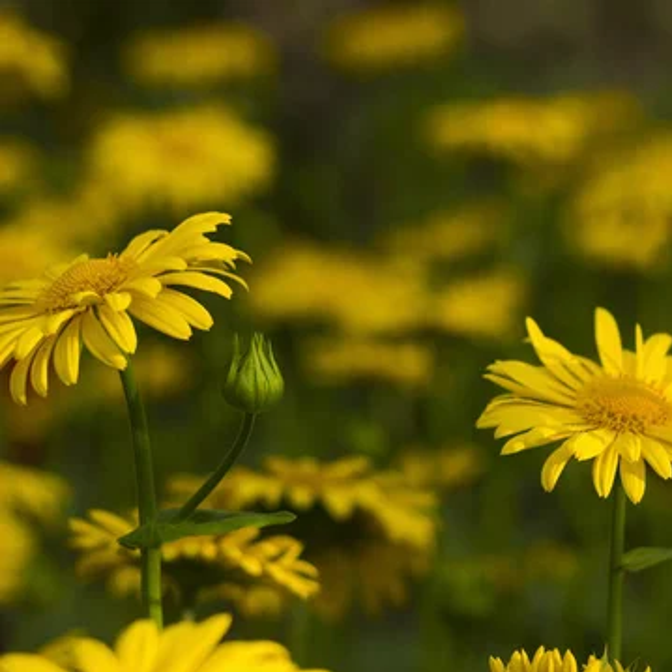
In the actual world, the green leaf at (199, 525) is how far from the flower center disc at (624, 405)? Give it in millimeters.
80 mm
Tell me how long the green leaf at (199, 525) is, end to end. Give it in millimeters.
29 mm
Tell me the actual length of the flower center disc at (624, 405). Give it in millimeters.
16 mm
